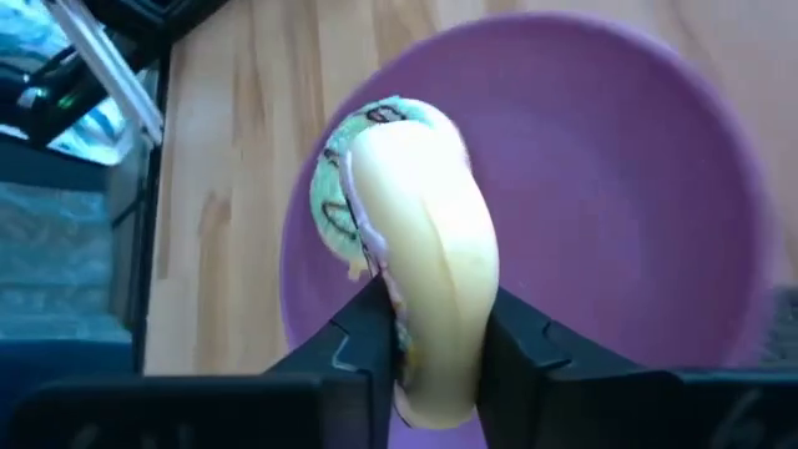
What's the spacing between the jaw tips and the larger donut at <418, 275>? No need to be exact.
3 cm
